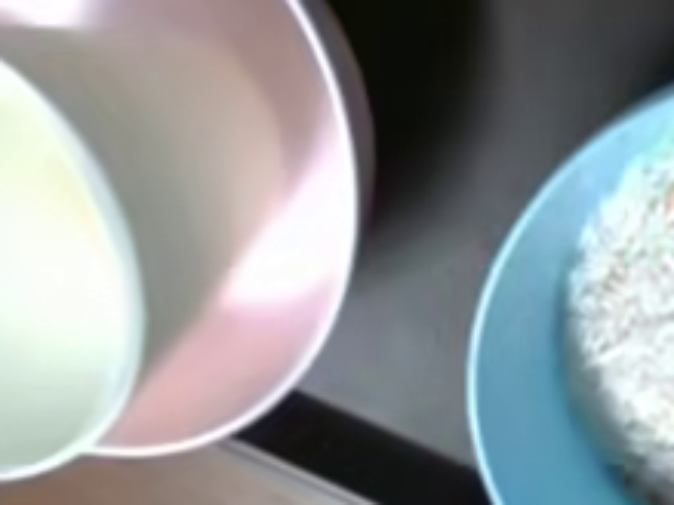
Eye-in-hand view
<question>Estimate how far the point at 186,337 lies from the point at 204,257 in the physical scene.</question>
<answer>1.4 centimeters</answer>
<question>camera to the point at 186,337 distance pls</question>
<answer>17.0 centimeters</answer>
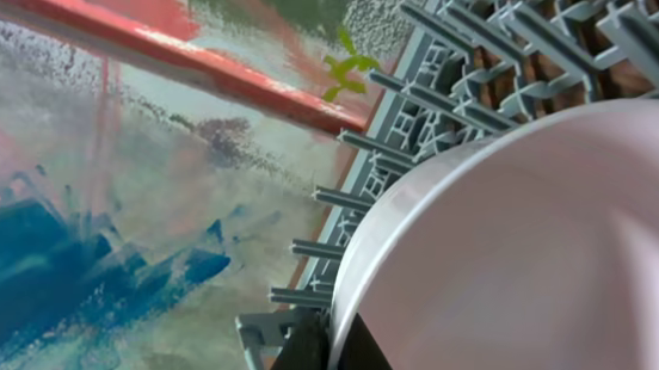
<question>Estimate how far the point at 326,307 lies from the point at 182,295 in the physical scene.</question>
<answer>21.5 centimeters</answer>
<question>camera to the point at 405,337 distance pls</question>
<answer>12.7 centimeters</answer>
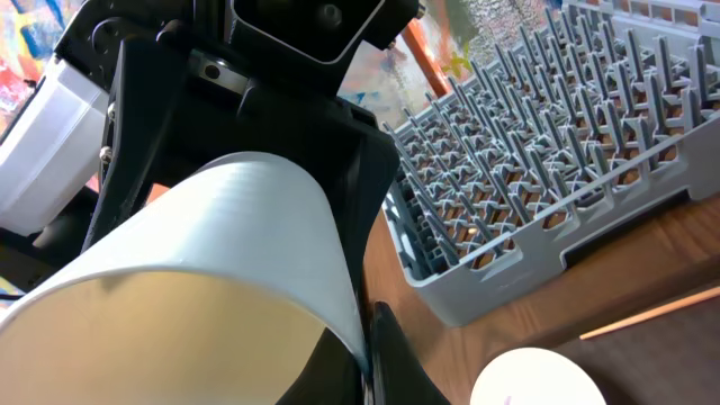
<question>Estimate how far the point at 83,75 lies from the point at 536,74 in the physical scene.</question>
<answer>68.8 centimeters</answer>
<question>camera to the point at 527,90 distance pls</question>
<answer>66.9 centimeters</answer>
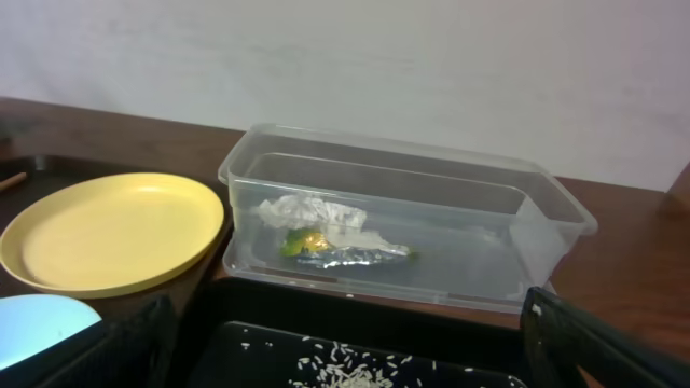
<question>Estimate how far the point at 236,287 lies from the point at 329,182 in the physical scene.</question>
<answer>17.2 centimeters</answer>
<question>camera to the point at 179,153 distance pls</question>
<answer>51.8 centimeters</answer>
